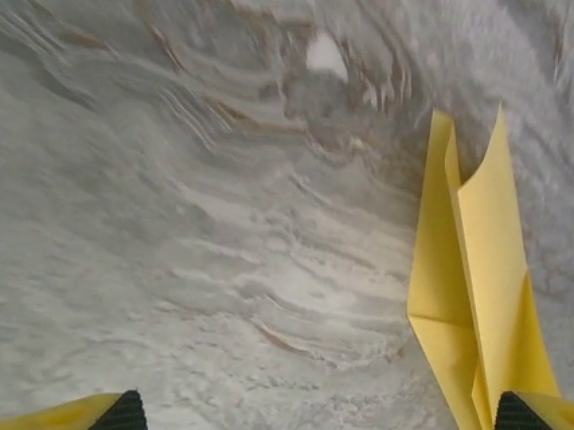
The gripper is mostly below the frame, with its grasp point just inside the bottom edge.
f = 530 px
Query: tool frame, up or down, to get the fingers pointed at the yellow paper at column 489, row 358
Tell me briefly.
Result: It's down.
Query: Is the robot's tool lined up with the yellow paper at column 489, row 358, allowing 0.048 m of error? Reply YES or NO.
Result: NO
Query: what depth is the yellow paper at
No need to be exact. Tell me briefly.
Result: The camera is 0.24 m from the yellow paper.
